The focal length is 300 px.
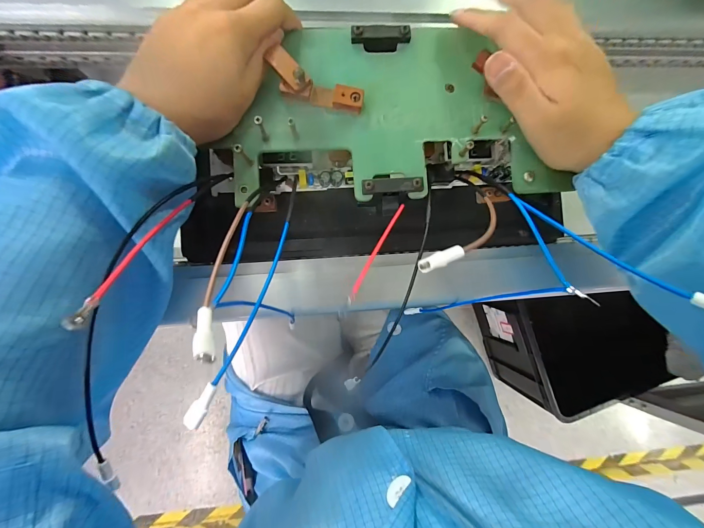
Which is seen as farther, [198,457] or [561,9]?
[198,457]

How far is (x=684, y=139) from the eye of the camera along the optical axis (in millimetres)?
168

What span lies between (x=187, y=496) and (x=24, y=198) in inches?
45.83

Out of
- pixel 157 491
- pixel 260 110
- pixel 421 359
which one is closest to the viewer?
pixel 260 110

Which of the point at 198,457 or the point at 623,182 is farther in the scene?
the point at 198,457

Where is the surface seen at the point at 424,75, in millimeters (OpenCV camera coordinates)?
(56, -145, 230)

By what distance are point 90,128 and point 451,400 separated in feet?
1.35

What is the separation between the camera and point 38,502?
14.2cm

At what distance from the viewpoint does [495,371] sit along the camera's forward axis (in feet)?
3.49

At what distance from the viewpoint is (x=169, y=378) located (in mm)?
958

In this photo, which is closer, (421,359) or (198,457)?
(421,359)

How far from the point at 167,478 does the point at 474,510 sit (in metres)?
1.14

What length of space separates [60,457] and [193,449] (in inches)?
40.85

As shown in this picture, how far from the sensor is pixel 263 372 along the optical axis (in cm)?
39.3

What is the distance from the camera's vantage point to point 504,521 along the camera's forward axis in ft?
0.55

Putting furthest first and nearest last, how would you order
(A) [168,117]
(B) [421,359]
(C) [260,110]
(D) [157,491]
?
(D) [157,491], (B) [421,359], (C) [260,110], (A) [168,117]

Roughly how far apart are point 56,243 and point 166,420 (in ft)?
3.46

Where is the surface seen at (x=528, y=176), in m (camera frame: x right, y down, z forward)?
(0.135, -0.067, 0.229)

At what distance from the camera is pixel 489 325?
39.20 inches

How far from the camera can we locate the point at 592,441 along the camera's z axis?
44.06 inches

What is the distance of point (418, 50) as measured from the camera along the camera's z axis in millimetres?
230

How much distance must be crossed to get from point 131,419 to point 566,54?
1.28 metres

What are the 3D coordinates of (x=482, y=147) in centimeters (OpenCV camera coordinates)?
(11.2, -10.1, 25.8)
